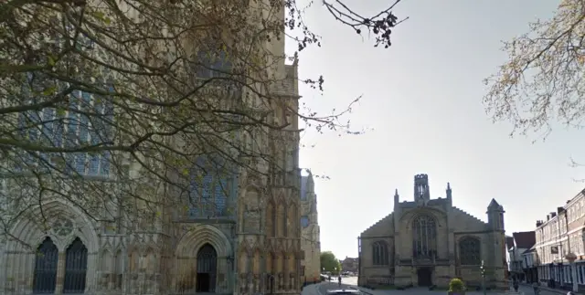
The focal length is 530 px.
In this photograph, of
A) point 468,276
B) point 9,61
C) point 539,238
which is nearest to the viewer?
point 9,61

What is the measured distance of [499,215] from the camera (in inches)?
2288

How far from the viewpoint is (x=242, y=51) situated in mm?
8938

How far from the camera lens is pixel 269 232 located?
2653cm

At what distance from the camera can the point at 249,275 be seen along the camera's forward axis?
25.0m

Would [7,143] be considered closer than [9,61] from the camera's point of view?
Yes

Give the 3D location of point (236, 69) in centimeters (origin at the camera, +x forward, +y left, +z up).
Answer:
(859, 91, 125)

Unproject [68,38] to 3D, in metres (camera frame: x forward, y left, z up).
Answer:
(6.72, 2.83, 1.37)

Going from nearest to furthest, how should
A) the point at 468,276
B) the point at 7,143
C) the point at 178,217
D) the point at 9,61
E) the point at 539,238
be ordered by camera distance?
1. the point at 7,143
2. the point at 9,61
3. the point at 178,217
4. the point at 468,276
5. the point at 539,238

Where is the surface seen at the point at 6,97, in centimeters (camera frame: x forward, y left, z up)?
(924, 496, 87)

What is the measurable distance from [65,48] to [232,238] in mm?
20334

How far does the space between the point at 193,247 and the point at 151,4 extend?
19.6 meters

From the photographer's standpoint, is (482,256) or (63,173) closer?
(63,173)

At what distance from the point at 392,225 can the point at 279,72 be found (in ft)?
120

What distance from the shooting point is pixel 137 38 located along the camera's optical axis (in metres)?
7.73

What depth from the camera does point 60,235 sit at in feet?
84.6

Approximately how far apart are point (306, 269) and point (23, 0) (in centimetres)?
7575

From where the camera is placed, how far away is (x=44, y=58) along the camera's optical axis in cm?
845

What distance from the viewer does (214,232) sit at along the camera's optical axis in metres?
26.5

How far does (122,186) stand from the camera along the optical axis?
12.8 metres

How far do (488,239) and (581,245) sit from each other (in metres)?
14.4

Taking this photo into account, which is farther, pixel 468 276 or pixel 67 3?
pixel 468 276

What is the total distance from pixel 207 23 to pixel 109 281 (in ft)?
64.9
